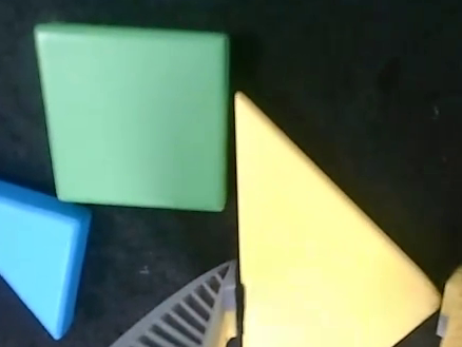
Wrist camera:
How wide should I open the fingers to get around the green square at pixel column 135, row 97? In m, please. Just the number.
0.034
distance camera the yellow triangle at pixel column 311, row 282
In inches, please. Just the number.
4.3
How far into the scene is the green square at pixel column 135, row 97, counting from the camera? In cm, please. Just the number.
8.9
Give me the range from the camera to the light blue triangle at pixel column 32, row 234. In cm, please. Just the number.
10.4
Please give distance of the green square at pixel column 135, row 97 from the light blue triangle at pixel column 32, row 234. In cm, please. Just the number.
4.0
